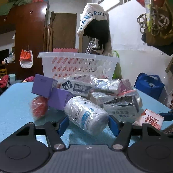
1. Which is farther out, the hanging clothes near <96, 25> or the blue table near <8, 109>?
the hanging clothes
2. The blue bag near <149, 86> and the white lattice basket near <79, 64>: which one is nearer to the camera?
the white lattice basket
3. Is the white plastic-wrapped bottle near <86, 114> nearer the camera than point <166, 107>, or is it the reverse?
the white plastic-wrapped bottle near <86, 114>
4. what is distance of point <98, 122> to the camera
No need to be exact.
12 cm
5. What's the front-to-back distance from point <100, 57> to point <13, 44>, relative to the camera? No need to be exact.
186 cm
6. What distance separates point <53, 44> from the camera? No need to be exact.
255 cm
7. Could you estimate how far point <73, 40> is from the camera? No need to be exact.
272 cm
